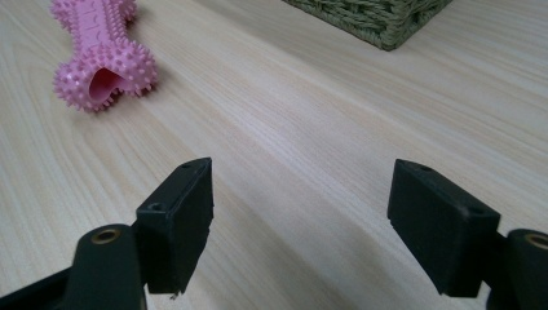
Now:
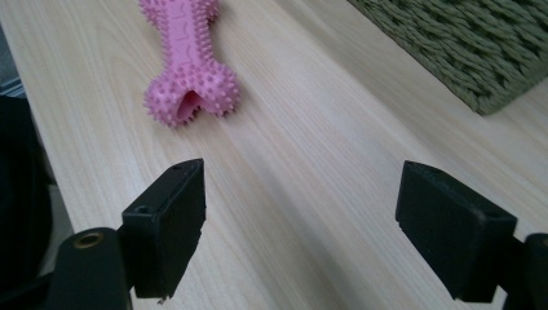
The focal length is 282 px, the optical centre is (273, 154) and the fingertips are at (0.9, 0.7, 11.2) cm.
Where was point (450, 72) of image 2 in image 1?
[350, 18]
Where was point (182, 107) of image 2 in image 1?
[96, 88]
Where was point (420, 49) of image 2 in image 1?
[322, 8]
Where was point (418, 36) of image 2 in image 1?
out of view
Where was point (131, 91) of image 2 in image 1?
[48, 92]
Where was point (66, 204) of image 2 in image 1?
out of view
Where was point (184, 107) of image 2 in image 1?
[99, 89]
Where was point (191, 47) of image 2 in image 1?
[101, 32]
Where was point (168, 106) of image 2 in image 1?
[78, 84]
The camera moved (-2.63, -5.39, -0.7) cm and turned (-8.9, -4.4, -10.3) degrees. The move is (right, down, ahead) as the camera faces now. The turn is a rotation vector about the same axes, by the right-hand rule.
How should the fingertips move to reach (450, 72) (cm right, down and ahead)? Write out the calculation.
In image 1: (350, 18)
Lens distortion: small
With the camera's turn undone = (350, 18) rotated by (8.9, 4.4, 10.3) degrees = (413, -25)
Parallax in y = -25 - 72 = -97 px
Pixels from centre = -25 - 154 = -179 px
Depth = (focal length * move down - pixels from centre * move ahead) / parallax = (282 * (-5.39) - (-179) * (-0.7)) / (-97) = (-1519.98 - 125.3) / (-97) = -1645.28 / (-97) = 17.0 cm
Right of the camera = (x - centre x) * depth / focal length = (450 - 273) * 17.0 / 282 = 10.7 cm
Down from the camera = (y - centre y) * depth / focal length = (72 - 154) * 17.0 / 282 = -4.9 cm
Offset = (right, down, depth) - fingertips = (10.7, -4.9, 17.0) - (0.9, 0.7, 11.2) = (9.8, -5.6, 5.8) cm
Would the fingertips close on that exact spot? no
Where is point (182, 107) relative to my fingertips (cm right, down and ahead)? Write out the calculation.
In image 1: (96, 88)
Lens distortion: small
With the camera's turn undone = (96, 88) rotated by (8.9, 4.4, 10.3) degrees = (134, 14)
Parallax in y = 14 - 107 = -93 px
Pixels from centre = 14 - 154 = -140 px
Depth = (focal length * move down - pixels from centre * move ahead) / parallax = (282 * (-5.39) - (-140) * (-0.7)) / (-93) = (-1519.98 - 98) / (-93) = -1617.98 / (-93) = 17.4 cm
Right of the camera = (x - centre x) * depth / focal length = (182 - 273) * 17.4 / 282 = -5.6 cm
Down from the camera = (y - centre y) * depth / focal length = (107 - 154) * 17.4 / 282 = -2.9 cm
Offset = (right, down, depth) - fingertips = (-5.6, -2.9, 17.4) - (0.9, 0.7, 11.2) = (-6.5, -3.6, 6.2) cm
Would the fingertips close on that exact spot? no
